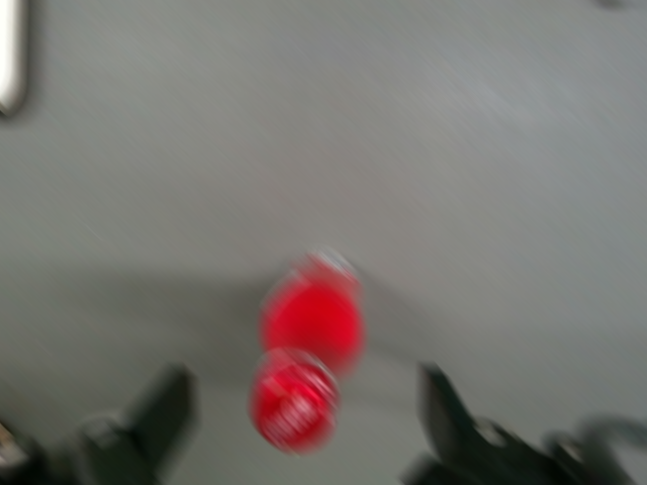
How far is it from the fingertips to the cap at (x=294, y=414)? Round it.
3 centimeters
